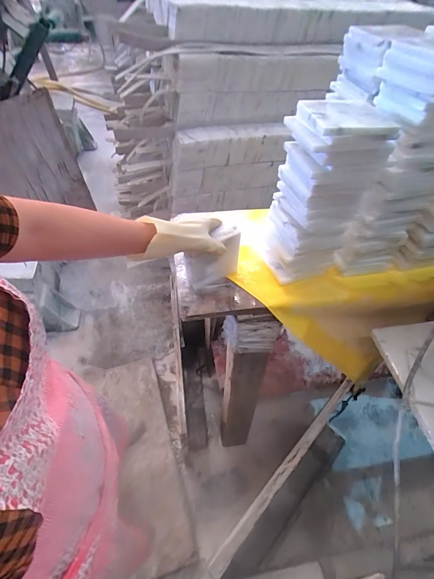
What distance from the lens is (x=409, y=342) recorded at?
63.6 centimetres

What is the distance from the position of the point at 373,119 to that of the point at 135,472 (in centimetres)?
112.2

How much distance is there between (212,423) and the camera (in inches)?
47.97

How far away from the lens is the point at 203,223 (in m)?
0.546

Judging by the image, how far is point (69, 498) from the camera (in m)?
0.350

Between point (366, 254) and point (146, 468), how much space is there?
949 mm

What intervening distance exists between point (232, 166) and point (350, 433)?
3.527ft

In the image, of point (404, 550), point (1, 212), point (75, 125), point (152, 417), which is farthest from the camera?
point (75, 125)

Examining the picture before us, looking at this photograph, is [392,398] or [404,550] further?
[392,398]

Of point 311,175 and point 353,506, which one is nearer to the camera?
point 311,175

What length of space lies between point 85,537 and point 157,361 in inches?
38.91

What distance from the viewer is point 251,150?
3.626ft

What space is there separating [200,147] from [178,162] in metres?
0.090

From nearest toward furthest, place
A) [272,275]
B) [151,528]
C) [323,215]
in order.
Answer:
[323,215], [272,275], [151,528]

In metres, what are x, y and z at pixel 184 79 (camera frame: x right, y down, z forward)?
(-0.107, -0.693, 1.049)

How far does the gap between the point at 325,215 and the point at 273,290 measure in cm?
17.9

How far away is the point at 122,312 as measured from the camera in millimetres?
1523

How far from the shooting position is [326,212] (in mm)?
508

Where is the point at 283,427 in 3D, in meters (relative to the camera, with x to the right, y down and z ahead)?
(0.245, 0.512, 1.179)

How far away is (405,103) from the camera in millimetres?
446

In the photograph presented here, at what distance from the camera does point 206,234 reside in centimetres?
52.7

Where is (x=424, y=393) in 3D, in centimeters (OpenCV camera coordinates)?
(36.9, 18.5, 56.6)

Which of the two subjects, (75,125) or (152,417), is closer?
(152,417)
